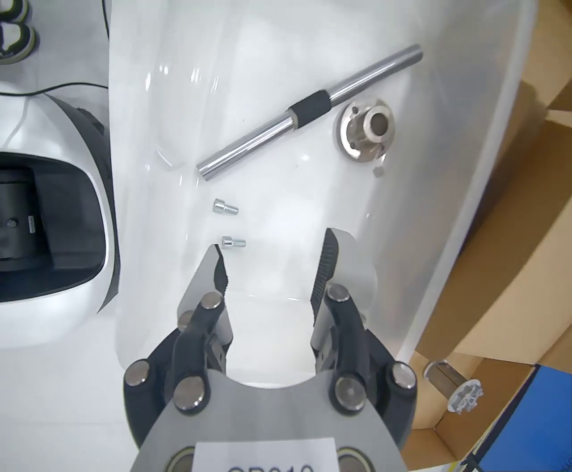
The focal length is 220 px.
The picture puts the steel rod at pixel (308,111) at a depth of 7.1 inches.
The picture puts the round metal flange at pixel (366,129) at a depth of 7.3 inches.
The picture puts pixel (249,78) at a depth of 7.4 inches.
The picture puts pixel (249,32) at a depth of 7.0 inches.
The picture puts pixel (435,439) at a depth of 13.0 inches.
The picture puts pixel (267,407) at a depth of 2.0 inches.
The depth of pixel (410,452) is 12.1 inches.
The z-distance from the camera to pixel (292,289) is 9.3 inches.
